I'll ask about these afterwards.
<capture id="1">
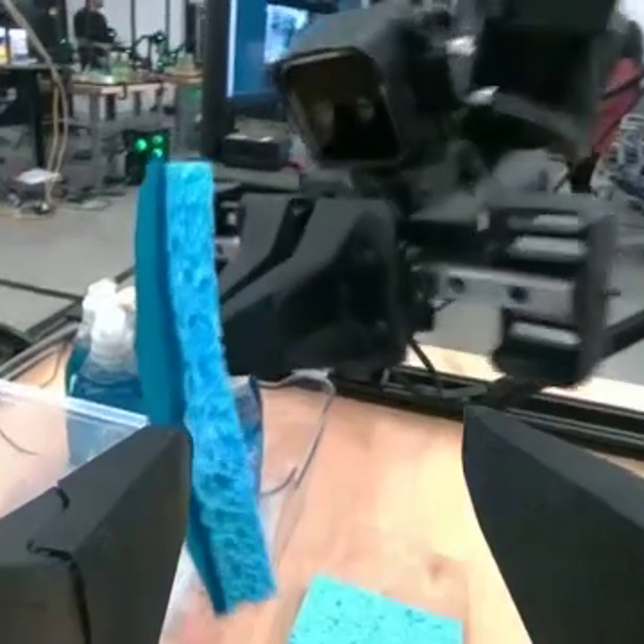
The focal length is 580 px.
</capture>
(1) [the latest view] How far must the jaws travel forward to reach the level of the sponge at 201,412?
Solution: 18 mm
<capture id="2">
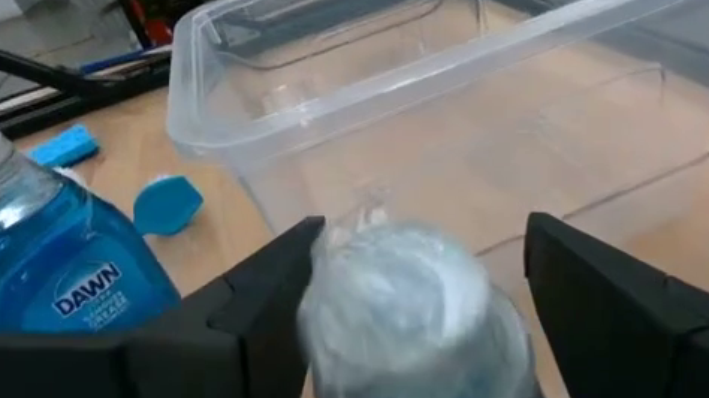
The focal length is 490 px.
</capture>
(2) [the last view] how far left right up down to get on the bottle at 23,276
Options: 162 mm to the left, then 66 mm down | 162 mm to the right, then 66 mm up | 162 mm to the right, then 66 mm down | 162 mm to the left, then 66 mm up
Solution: 162 mm to the left, then 66 mm down
